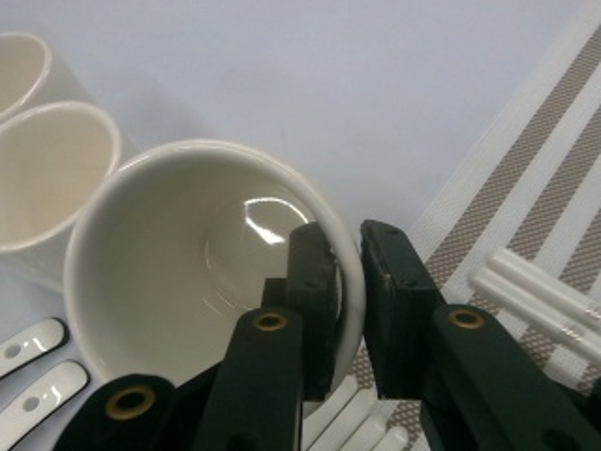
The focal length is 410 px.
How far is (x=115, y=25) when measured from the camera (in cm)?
29.7

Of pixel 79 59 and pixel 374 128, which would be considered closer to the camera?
pixel 374 128

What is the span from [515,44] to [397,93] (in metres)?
0.074

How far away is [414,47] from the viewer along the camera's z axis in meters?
0.237

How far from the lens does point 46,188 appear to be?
0.171 meters

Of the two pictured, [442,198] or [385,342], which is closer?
[385,342]

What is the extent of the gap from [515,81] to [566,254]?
10.0 cm

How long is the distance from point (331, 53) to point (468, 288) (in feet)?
0.526

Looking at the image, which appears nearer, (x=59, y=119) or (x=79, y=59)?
(x=59, y=119)

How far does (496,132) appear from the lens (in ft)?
0.657

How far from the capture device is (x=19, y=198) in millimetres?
162

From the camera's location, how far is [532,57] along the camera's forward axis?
0.721ft

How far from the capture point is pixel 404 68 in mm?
231

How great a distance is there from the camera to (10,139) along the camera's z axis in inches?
6.13

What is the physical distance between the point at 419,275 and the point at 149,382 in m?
0.051

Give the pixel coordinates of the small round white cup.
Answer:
(190, 273)

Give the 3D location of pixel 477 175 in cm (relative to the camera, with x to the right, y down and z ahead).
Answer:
(8.4, -2.3, 19.1)

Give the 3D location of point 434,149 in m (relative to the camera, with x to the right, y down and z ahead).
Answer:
(0.067, -0.038, 0.201)
